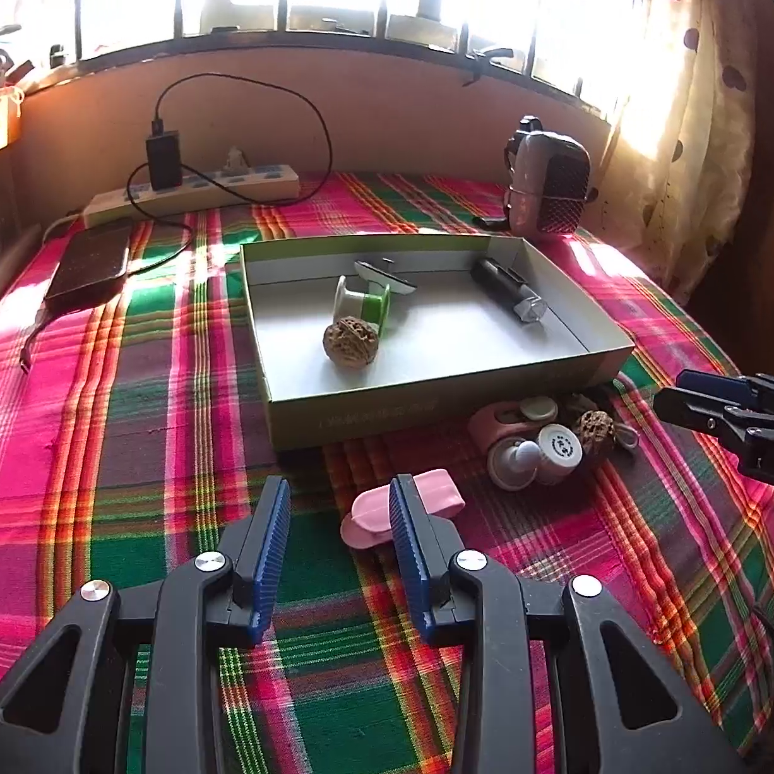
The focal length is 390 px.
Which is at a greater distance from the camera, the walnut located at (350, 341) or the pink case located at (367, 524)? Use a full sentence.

Comparing the walnut located at (350, 341) with the pink case located at (367, 524), the object at greater depth is the walnut.

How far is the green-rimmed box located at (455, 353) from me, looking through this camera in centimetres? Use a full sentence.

Seen from the camera, the green-rimmed box located at (455, 353) lies at a depth of 23.6 cm.

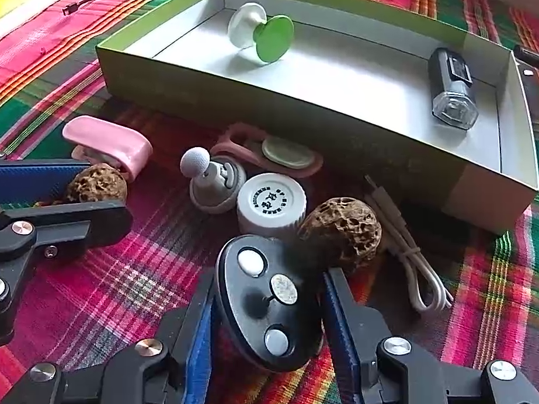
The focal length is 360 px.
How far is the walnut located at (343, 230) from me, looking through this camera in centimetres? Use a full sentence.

Seen from the camera, the walnut located at (343, 230) lies at a depth of 12.0 cm.

